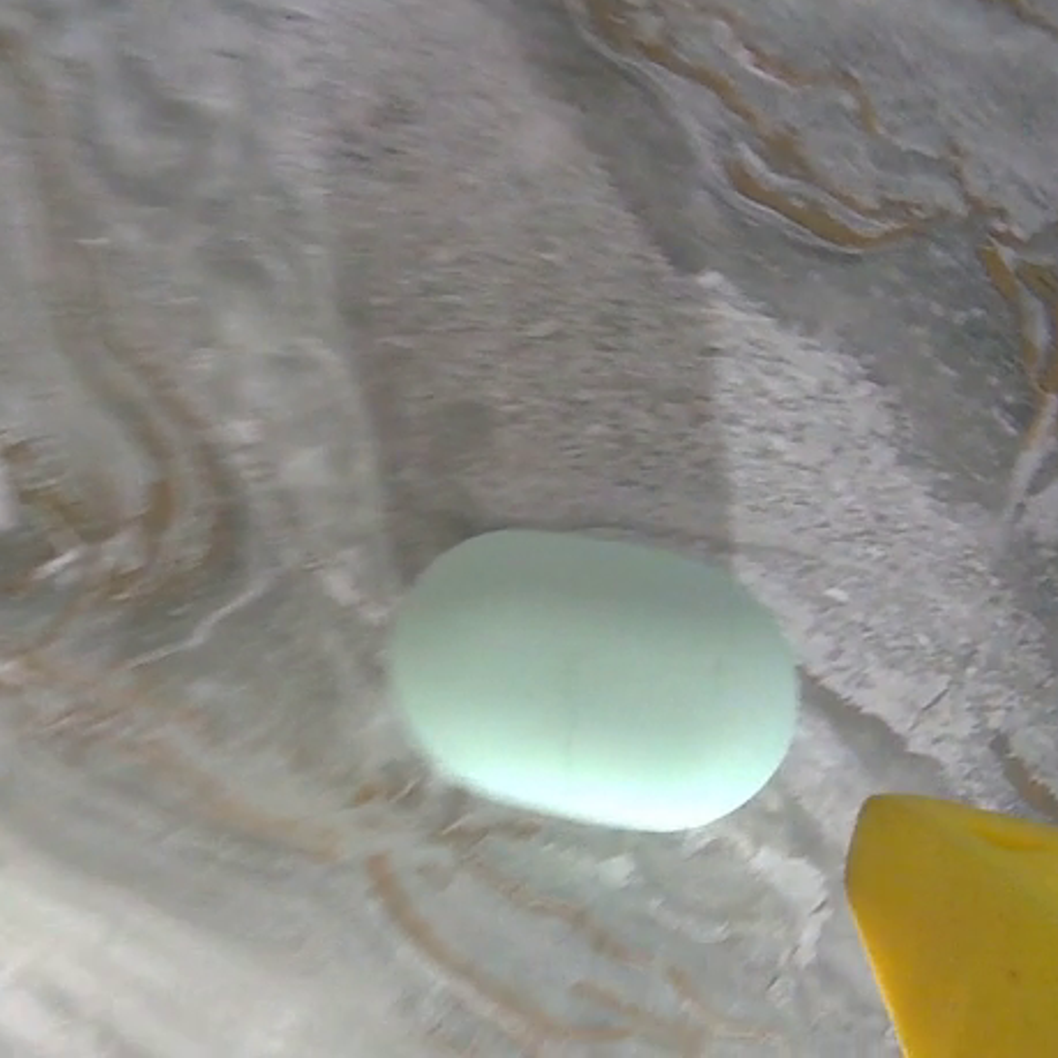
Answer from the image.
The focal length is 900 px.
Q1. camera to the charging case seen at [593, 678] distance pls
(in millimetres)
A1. 129 millimetres

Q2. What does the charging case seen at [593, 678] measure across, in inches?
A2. 2.4 inches

